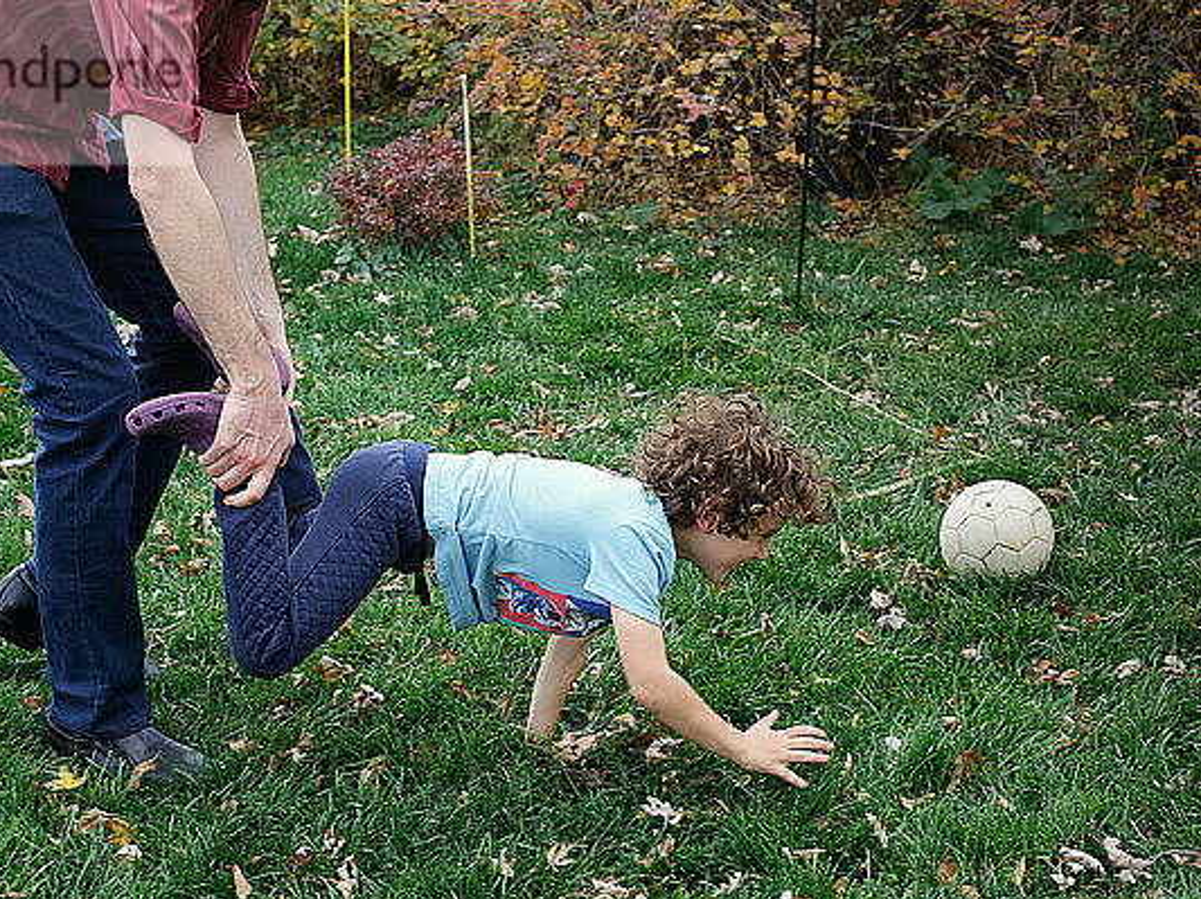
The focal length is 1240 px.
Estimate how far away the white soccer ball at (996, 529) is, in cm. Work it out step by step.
Edges: (938, 529), (1055, 529)
Actual size ≈ 31.4 cm
Apparent size = 1055 - 938 = 117 px
Depth = focal length * actual size / apparent size = 1240 * 31.4 / 117 = 332.8 cm
